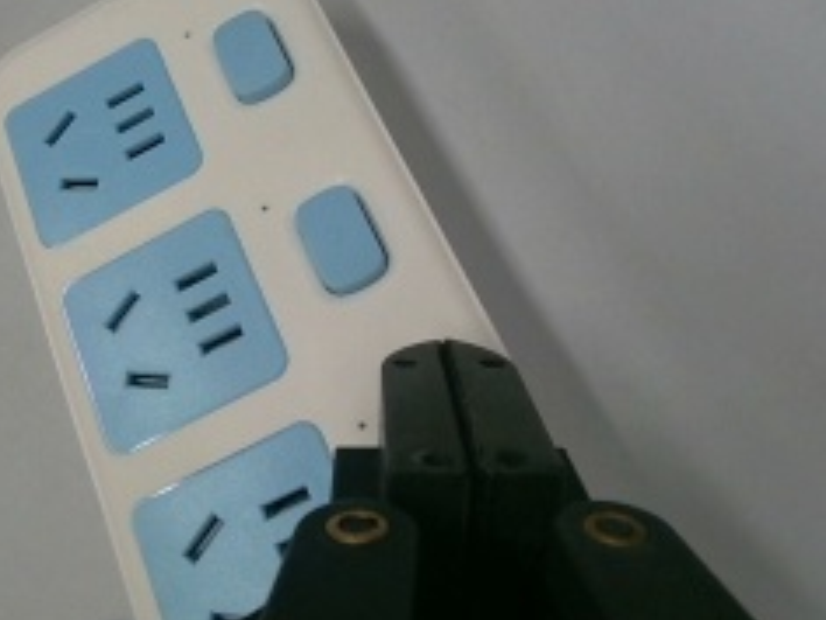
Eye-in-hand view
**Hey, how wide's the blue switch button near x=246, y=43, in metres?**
0.011 metres or so.

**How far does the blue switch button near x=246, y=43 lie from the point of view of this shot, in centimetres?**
The depth is 14.0 centimetres.

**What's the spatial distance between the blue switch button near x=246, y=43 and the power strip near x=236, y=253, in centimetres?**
~4.1 centimetres

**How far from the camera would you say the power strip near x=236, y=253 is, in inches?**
Looks like 5.1 inches.

